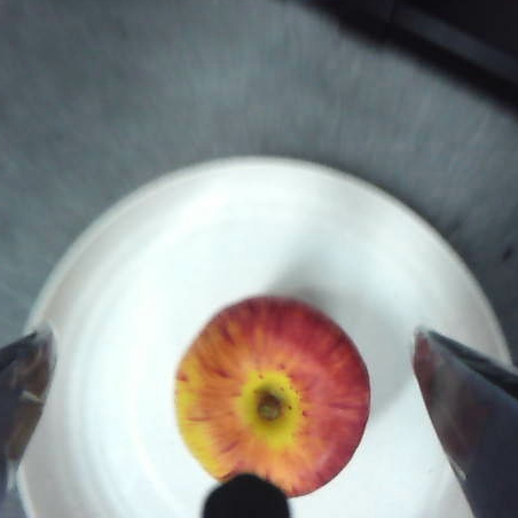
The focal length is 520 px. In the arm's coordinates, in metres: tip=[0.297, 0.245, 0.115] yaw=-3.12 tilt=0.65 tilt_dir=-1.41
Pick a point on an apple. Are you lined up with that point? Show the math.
Apple: at (273, 379)
Where the gripper would land if lowered straight down: (249, 351)
Gap right in the picture ≈ 0.008 m
Gap up in the picture ≈ -0.009 m
Picture right, in the arm's axes = (cos(yaw), sin(yaw)) = (cos(-3.12), sin(-3.12)) = (-1.000, -0.022)
Picture up, in the arm's axes = (-sin(yaw), cos(yaw)) = (0.022, -1.000)
Move = gap right · picture right + gap up · picture up = 0.008 · (-1.000, -0.022) + (-0.009) · (0.022, -1.000) = (-0.008, 0.009) m
New position = tip + move = (0.297, 0.245) + (-0.008, 0.009) = (0.289, 0.254) m
Distance to move = √((-0.008)² + 0.009²) = 0.012 m
Lined up (within 0.02 m)? 0.012 < 0.02, so yes
